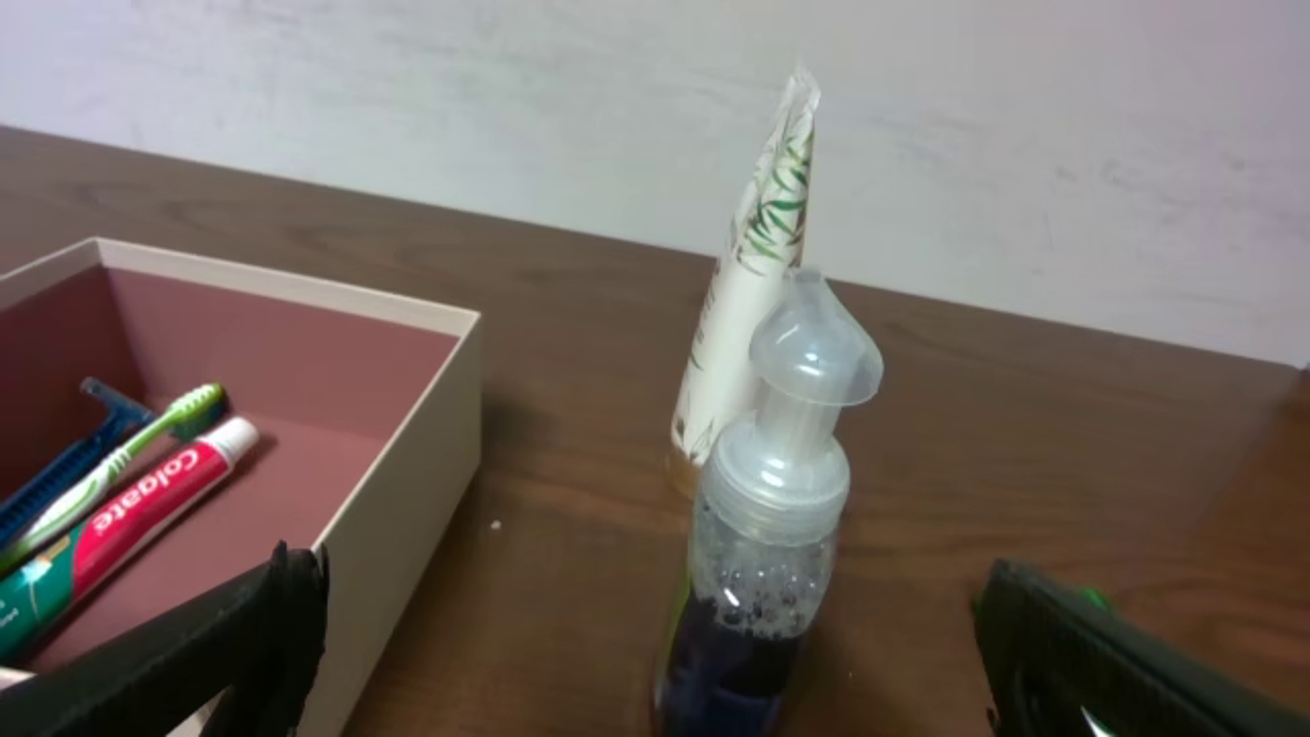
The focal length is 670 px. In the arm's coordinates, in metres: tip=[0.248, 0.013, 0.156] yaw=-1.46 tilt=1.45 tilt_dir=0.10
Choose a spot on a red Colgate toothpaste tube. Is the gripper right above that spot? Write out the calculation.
Red Colgate toothpaste tube: pixel (84, 555)
Going straight down, the gripper lands: below the picture
Gap right in the picture ≈ -0.203 m
Gap up in the picture ≈ 0.111 m
Picture right, in the arm's axes = (cos(yaw), sin(yaw)) = (cos(-1.46), sin(-1.46)) = (0.111, -0.994)
Picture up, in the arm's axes = (-sin(yaw), cos(yaw)) = (0.994, 0.111)
Move = gap right × picture right + gap up × picture up = -0.203 × (0.111, -0.994) + 0.111 × (0.994, 0.111) = (0.088, 0.214) m
New position = tip + move = (0.248, 0.013) + (0.088, 0.214) = (0.336, 0.227) m
Distance to move = √(0.088² + 0.214²) = 0.231 m
Lined up (within 0.02 m)? 0.231 ≥ 0.02, so no
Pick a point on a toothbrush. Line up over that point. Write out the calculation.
Toothbrush: pixel (197, 408)
Going straight down, the gripper lands: below the picture
Gap right in the picture ≈ -0.213 m
Gap up in the picture ≈ 0.203 m
Picture right, in the arm's axes = (cos(yaw), sin(yaw)) = (cos(-1.46), sin(-1.46)) = (0.111, -0.994)
Picture up, in the arm's axes = (-sin(yaw), cos(yaw)) = (0.994, 0.111)
Move = gap right × picture right + gap up × picture up = -0.213 × (0.111, -0.994) + 0.203 × (0.994, 0.111) = (0.178, 0.234) m
New position = tip + move = (0.248, 0.013) + (0.178, 0.234) = (0.426, 0.247) m
Distance to move = √(0.178² + 0.234²) = 0.294 m
Lined up before moving (within 0.02 m)? 0.294 ≥ 0.02, so no
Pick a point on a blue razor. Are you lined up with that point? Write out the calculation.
Blue razor: pixel (129, 418)
Going straight down, the gripper lands: below the picture
Gap right in the picture ≈ -0.243 m
Gap up in the picture ≈ 0.196 m
Picture right, in the arm's axes = (cos(yaw), sin(yaw)) = (cos(-1.46), sin(-1.46)) = (0.111, -0.994)
Picture up, in the arm's axes = (-sin(yaw), cos(yaw)) = (0.994, 0.111)
Move = gap right × picture right + gap up × picture up = -0.243 × (0.111, -0.994) + 0.196 × (0.994, 0.111) = (0.168, 0.263) m
New position = tip + move = (0.248, 0.013) + (0.168, 0.263) = (0.416, 0.276) m
Distance to move = √(0.168² + 0.263²) = 0.312 m
Lined up (within 0.02 m)? 0.312 ≥ 0.02, so no
